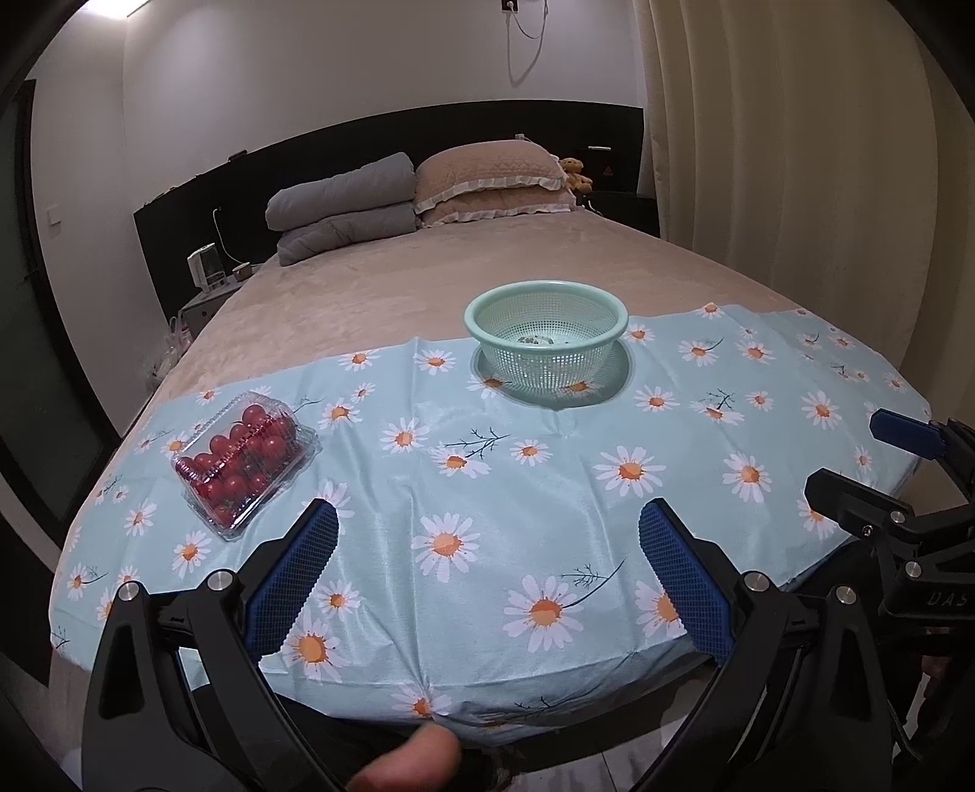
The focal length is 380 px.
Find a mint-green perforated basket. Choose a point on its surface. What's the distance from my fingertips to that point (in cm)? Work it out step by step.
Where the fingertips would meet: at (485, 494), depth ≈ 13.1 cm
Mint-green perforated basket: at (567, 328), depth ≈ 55.7 cm
Forward = object depth - fingertip depth = 55.7 - 13.1 = 42.6 cm
Right of the fingertips ≈ 12.3 cm
Down from the fingertips ≈ -13.8 cm
Total distance = √(forward² + right² + down²) = √(42.6² + 12.3² + (-13.8)²) = 46.4 cm
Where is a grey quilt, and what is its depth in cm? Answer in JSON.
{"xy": [384, 183], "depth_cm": 127.5}
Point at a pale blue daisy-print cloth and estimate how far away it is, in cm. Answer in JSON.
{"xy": [489, 595], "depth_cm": 26.2}
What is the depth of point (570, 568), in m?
0.271
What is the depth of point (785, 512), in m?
0.267
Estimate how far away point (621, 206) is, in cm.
166.5
